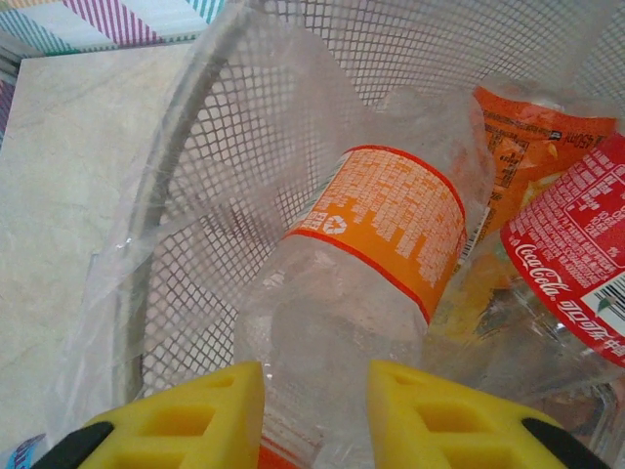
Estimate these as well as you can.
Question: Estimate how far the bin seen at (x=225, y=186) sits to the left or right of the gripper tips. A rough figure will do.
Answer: 1 inch left

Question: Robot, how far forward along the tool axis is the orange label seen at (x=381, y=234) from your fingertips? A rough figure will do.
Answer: 1 inch

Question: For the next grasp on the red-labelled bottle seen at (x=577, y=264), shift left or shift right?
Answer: right

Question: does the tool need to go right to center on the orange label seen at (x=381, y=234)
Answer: yes

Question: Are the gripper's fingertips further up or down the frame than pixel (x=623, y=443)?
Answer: up

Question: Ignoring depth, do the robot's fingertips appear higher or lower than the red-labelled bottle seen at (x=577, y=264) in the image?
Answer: lower

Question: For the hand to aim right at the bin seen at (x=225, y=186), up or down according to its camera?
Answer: up

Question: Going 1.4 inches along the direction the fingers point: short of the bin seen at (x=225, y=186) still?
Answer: yes

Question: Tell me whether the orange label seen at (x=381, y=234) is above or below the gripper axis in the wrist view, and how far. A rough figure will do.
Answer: 1 inch up

